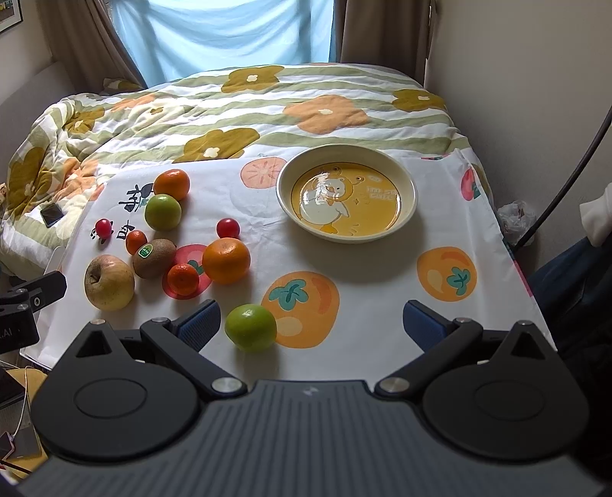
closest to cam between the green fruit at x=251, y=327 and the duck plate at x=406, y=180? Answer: green fruit
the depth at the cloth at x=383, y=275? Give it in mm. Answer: 348
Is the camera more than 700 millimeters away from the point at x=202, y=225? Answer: no
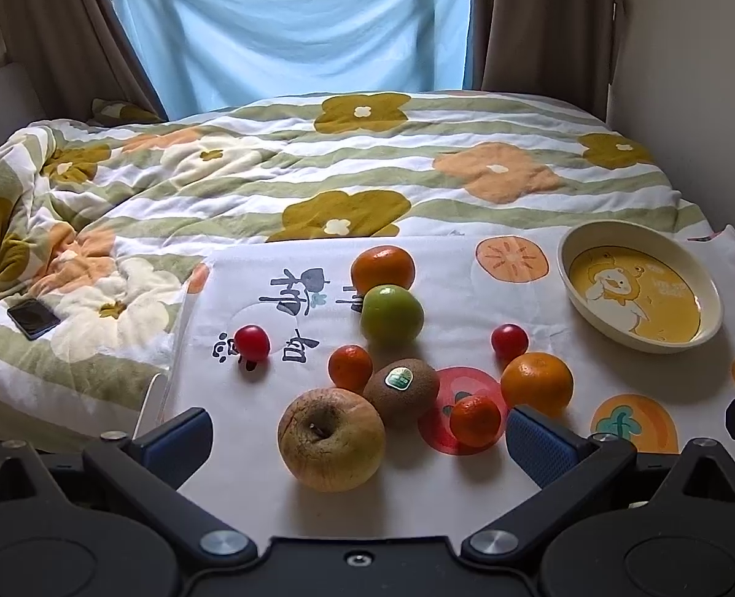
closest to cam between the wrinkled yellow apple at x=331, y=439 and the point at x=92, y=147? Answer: wrinkled yellow apple at x=331, y=439
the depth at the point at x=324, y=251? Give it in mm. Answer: 523
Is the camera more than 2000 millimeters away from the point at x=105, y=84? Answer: no
